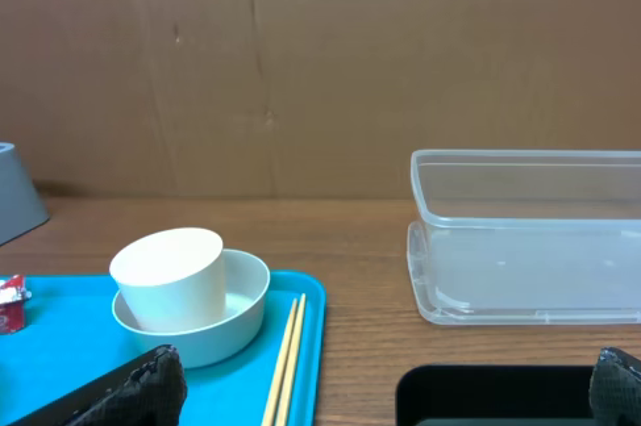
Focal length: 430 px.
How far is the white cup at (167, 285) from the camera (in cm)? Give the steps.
True size: about 7.9 cm
Edges: (165, 231), (170, 331)
Apparent size = sqrt((170 - 165)^2 + (331 - 231)^2) = 100 px
Depth = focal length * true size / apparent size = 430 * 7.9 / 100 = 34.0 cm
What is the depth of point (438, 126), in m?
0.596
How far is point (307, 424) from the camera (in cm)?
27.7
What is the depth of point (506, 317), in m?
0.386
